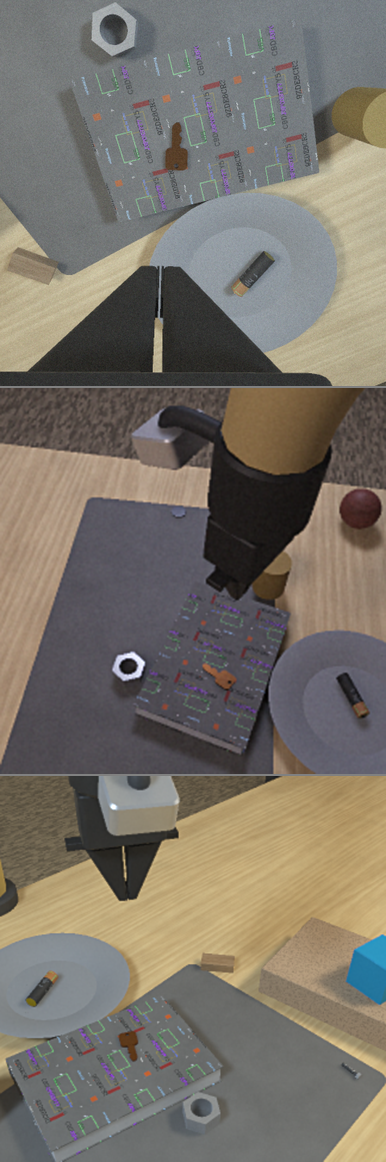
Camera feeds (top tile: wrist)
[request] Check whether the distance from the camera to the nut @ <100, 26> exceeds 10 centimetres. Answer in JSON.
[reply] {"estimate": true}
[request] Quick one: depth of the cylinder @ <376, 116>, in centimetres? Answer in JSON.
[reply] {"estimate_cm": 25.2}
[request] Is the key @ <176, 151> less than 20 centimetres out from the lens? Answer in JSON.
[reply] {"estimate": false}
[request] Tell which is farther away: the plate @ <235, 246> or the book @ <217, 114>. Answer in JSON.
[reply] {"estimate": "plate"}
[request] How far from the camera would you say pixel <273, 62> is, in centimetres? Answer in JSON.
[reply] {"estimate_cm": 26.1}
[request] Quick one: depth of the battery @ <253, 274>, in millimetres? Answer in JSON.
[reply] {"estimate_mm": 330}
